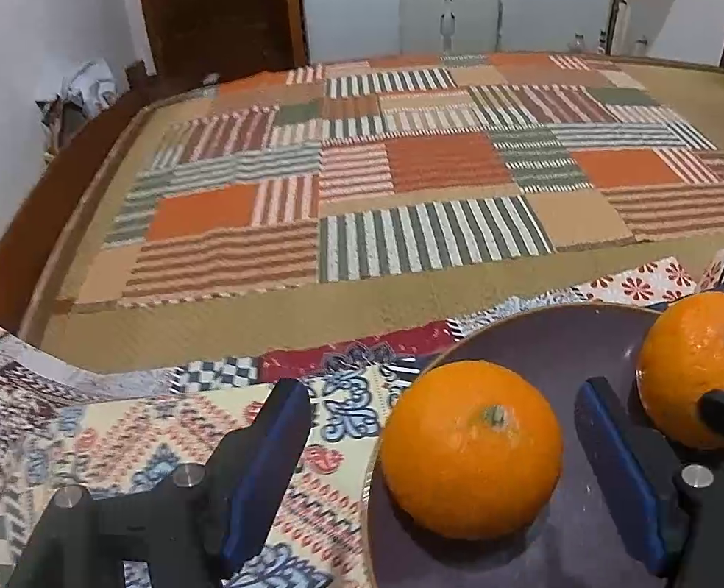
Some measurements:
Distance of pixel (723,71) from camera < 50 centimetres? No
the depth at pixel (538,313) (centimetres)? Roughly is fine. 20
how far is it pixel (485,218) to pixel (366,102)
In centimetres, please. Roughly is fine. 44
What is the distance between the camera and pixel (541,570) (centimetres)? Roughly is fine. 14
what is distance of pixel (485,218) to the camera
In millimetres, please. 575
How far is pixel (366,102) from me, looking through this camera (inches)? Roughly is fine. 34
